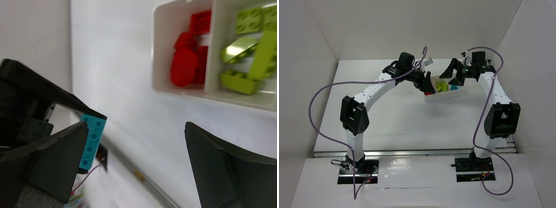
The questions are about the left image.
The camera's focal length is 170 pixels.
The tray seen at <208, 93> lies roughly 15cm from the fingertips.
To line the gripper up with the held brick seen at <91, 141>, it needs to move 6cm left.
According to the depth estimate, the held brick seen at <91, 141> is 21cm from the camera.
